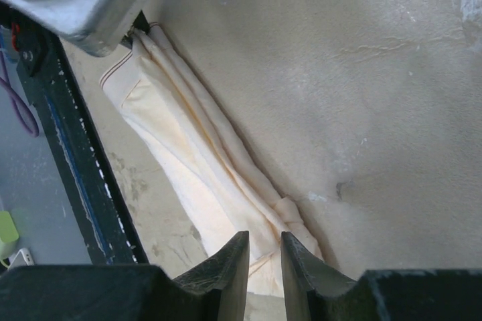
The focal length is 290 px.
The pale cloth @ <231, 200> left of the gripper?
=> Yes
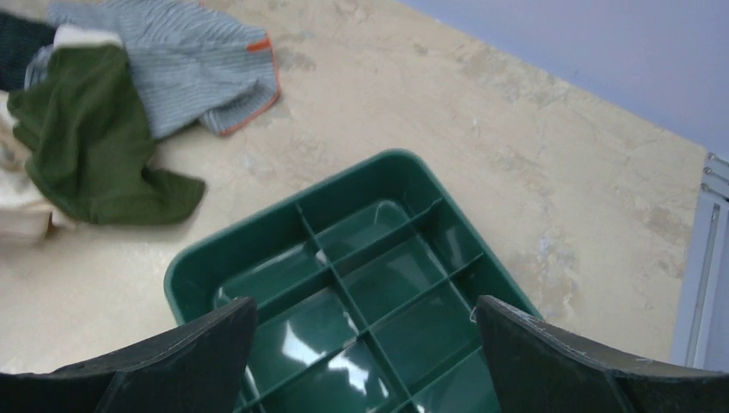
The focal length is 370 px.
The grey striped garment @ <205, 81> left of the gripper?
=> Yes
